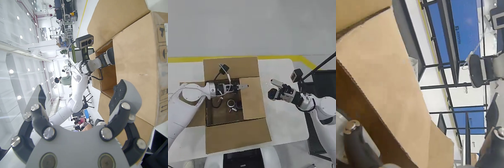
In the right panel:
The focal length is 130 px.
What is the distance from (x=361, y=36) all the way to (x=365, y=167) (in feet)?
0.324

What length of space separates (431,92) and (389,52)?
279.5 cm

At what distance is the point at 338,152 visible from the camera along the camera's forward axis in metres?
0.083

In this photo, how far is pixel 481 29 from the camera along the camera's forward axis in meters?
2.478

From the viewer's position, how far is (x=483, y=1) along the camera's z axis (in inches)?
86.89

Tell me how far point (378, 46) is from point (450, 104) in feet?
12.263

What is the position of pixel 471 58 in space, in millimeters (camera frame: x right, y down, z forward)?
(86, -43, 219)

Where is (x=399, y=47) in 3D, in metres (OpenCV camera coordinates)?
(-0.027, -0.047, 0.178)

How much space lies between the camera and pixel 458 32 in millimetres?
2609

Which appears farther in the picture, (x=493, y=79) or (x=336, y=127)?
(x=493, y=79)

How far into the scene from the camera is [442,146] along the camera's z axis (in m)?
0.308

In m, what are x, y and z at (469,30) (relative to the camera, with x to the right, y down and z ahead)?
(0.941, -1.034, 2.529)

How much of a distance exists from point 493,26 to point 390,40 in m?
0.217

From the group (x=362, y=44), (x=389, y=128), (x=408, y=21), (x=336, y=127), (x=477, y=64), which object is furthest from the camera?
(x=408, y=21)

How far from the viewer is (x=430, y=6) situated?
247.9 centimetres

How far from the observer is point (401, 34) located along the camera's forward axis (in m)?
1.010

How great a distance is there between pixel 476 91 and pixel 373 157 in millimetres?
3481

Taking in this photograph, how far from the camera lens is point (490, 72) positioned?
242mm

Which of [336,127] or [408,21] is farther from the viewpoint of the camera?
[408,21]

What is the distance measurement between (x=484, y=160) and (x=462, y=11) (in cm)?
275.8

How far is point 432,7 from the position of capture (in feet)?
8.137

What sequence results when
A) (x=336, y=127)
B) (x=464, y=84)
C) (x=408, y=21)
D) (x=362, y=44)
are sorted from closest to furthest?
(x=336, y=127) → (x=362, y=44) → (x=464, y=84) → (x=408, y=21)
